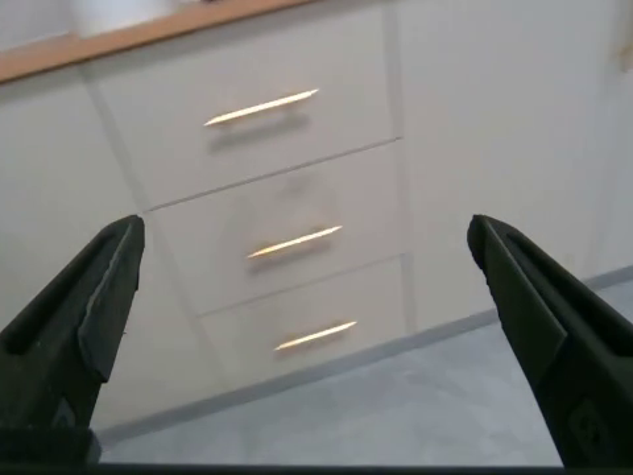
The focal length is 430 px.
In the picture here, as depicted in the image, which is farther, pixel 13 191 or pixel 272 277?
pixel 272 277

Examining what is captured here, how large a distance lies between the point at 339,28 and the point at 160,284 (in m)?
0.511

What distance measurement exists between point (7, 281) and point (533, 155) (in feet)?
3.193

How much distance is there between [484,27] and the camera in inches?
27.68

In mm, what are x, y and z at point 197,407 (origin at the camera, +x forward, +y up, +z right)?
(968, -391, -276)

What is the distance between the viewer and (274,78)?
0.629 meters

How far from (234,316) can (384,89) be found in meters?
0.498

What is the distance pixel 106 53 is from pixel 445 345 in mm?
911

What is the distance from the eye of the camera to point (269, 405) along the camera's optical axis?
966 millimetres

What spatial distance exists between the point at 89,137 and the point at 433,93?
54.7 cm

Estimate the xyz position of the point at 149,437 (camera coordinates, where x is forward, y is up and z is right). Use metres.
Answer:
(0.940, -0.454, -0.378)

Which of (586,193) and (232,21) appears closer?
(232,21)

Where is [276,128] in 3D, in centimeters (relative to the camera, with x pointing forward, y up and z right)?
(66.9, 17.0, -6.4)

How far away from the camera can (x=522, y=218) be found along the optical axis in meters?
0.943

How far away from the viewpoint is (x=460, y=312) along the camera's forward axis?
1.066 m

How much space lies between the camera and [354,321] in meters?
0.957

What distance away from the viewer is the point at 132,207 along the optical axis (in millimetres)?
658

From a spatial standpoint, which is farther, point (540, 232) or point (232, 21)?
point (540, 232)

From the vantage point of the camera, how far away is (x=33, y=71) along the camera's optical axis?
51.8 cm

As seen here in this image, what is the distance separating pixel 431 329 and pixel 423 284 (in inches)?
6.16

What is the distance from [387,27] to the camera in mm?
649
